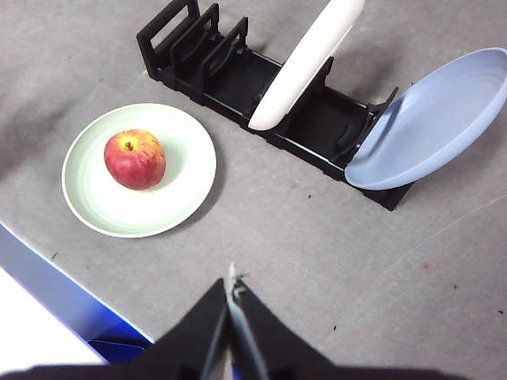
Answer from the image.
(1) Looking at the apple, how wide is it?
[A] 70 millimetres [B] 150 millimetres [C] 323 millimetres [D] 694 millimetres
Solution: A
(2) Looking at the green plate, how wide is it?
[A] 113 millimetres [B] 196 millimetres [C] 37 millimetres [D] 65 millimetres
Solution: B
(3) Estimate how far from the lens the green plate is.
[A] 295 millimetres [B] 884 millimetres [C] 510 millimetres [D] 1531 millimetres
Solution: C
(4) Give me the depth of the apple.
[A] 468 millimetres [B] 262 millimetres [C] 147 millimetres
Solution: A
